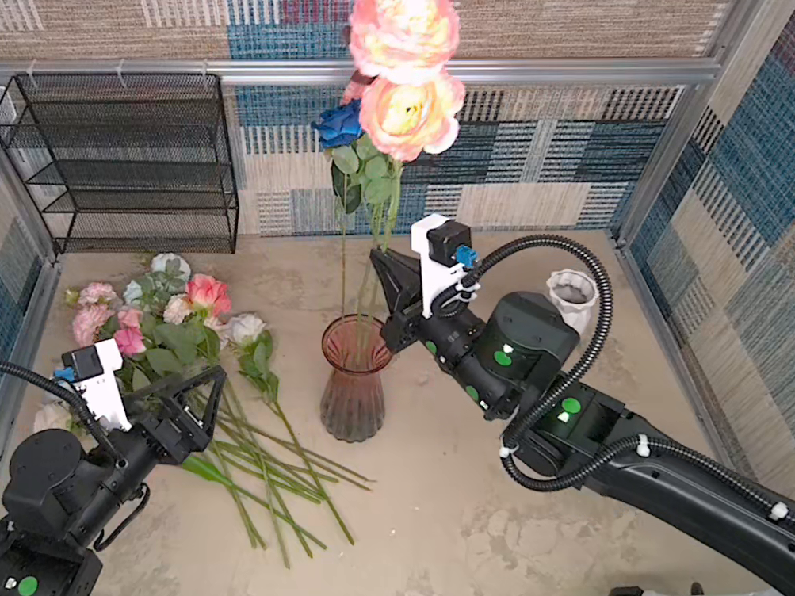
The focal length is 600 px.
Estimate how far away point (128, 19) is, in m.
0.916
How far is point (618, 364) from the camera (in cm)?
104.5
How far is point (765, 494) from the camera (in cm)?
45.0
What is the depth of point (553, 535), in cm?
85.6
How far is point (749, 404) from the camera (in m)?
0.937
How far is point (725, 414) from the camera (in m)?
0.994
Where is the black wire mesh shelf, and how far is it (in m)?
(114, 163), 1.127 m
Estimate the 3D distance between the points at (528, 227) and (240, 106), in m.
0.658
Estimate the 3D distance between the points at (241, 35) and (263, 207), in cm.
36.1
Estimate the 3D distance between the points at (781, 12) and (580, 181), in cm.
40.2
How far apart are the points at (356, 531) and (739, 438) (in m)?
0.636
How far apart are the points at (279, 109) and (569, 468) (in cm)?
77.5
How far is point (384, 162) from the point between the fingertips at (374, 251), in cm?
16.2
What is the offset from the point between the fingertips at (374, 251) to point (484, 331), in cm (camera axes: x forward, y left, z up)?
-13.8, -8.0, -7.8
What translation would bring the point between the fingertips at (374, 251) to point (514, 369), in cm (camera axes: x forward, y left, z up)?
-14.9, -10.1, -10.9
